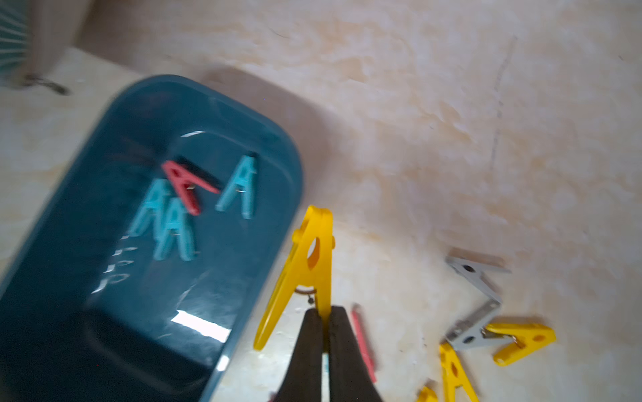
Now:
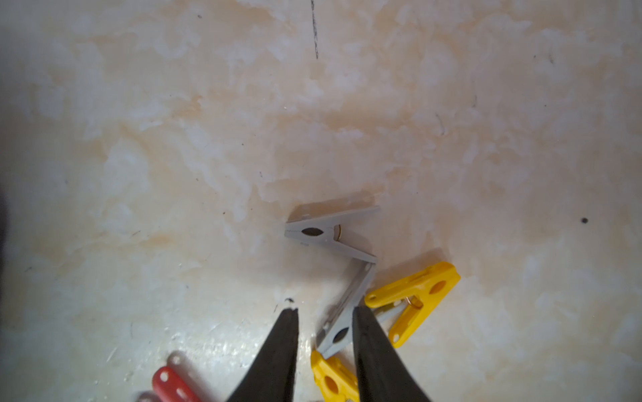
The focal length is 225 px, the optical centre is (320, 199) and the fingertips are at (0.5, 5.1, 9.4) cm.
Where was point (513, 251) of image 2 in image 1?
[595, 340]
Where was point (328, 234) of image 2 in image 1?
[478, 274]
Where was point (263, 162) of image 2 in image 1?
[443, 216]
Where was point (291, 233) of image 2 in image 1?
[455, 264]
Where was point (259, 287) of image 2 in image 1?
[419, 288]
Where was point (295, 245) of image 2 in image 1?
[449, 272]
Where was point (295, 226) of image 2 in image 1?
[458, 261]
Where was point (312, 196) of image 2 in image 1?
[466, 247]
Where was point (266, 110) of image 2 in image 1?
[453, 188]
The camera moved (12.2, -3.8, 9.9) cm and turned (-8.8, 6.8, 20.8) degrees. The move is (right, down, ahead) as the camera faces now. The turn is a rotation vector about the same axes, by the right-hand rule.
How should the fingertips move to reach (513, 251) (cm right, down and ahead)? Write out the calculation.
Same point in image 1: (595, 340)
Lens distortion: small, but non-square pixels can throw off triangulation
Depth ≈ 14.7 cm
Right of the camera ≈ 12.6 cm
Down from the camera ≈ 3.2 cm
Offset = (right, down, depth) − fingertips = (12.6, 3.2, 14.7) − (0.5, 5.1, 9.4) = (12.1, -1.9, 5.3) cm
Would the fingertips close on that exact spot? no
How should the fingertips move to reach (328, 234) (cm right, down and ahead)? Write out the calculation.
Same point in image 1: (478, 274)
Lens distortion: small
Corrected for the turn = (478, 274) rotated by (8.8, -6.8, -20.8) degrees = (448, 184)
Shift in x = 448 − 328 = 120 px
Pixels from centre = 448 − 320 = 128 px
Depth = (focal length × move right − pixels from centre × move ahead) / shift = (225 × 12.2 − 128 × 9.9) / 120 = (2745 − 1267.2) / 120 = 1477.8 / 120 = 12.3 cm
Right of the camera = (x − centre x) × depth / focal length = (328 − 320) × 12.3 / 225 = 0.4 cm
Down from the camera = (y − centre y) × depth / focal length = (234 − 199) × 12.3 / 225 = 1.9 cm
Offset = (right, down, depth) − fingertips = (0.4, 1.9, 12.3) − (0.5, 5.1, 9.4) = (-0.1, -3.2, 2.9) cm
Would the fingertips close on that exact spot? no
